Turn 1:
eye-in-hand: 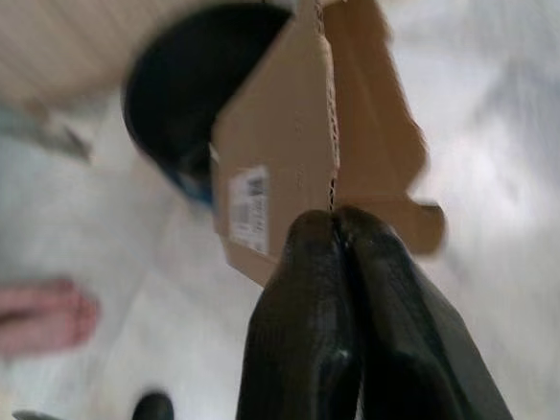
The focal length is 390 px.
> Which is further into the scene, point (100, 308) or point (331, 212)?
Point (100, 308).
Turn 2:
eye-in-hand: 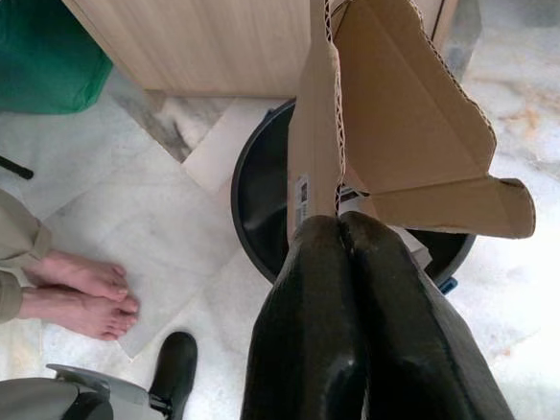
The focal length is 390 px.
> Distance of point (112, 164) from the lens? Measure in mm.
862 mm.
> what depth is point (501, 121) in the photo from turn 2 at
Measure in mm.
750 mm.
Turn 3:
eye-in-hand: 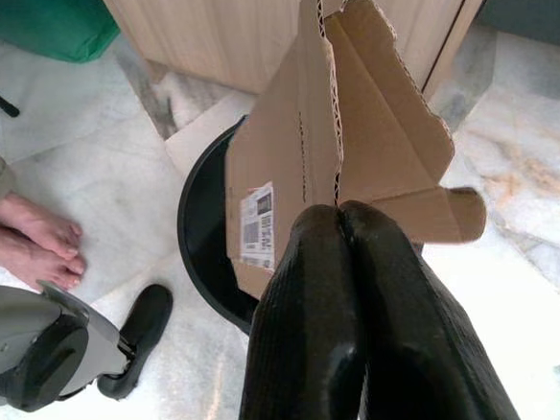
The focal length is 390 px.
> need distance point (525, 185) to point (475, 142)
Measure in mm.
122 mm.
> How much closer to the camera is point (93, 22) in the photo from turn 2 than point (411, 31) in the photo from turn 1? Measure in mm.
179 mm.
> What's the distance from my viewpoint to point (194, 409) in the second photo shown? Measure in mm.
664 mm.
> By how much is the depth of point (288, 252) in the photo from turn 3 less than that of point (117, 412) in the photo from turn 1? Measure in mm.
605 mm.
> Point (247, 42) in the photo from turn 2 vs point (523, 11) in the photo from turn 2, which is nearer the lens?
Point (247, 42) in the photo from turn 2.
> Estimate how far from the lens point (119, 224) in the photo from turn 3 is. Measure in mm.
766 mm.
